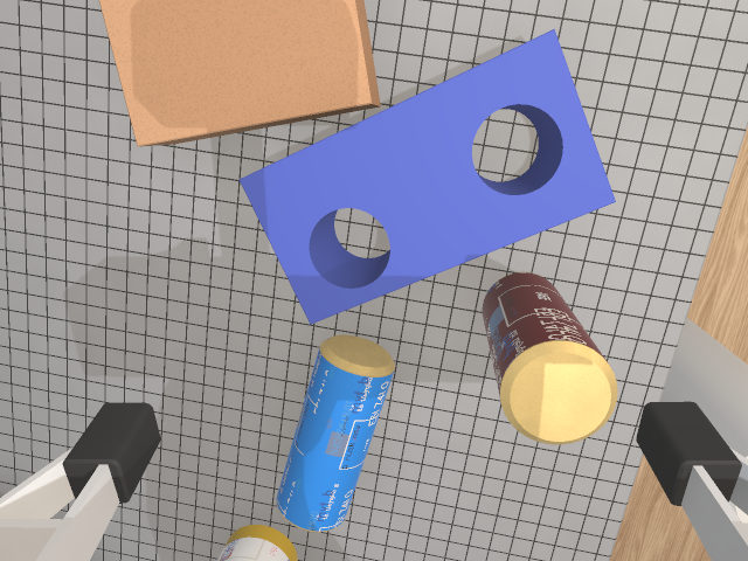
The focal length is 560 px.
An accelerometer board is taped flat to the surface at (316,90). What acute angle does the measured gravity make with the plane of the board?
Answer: 90 deg
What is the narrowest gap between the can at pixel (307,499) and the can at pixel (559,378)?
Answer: 6.5 cm
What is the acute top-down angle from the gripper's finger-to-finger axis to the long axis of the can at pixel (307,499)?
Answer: 73 deg
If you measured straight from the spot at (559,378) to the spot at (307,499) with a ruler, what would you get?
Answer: 21.1 cm
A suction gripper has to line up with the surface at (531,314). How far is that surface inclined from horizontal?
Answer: 90 deg
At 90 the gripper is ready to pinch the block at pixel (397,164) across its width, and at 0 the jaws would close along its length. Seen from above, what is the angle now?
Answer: 23 deg
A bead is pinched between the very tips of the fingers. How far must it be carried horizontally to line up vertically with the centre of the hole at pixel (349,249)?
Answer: 4.2 cm
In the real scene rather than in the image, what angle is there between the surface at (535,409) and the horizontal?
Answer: 0 deg
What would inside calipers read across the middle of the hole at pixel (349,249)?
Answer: 4.5 cm
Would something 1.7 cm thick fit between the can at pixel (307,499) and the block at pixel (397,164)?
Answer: yes
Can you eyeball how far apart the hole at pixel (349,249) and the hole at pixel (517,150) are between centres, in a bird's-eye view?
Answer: 10.2 cm
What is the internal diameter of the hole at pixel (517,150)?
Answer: 4.5 cm
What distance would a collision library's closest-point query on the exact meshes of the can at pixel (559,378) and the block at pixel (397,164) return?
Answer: 3.6 cm
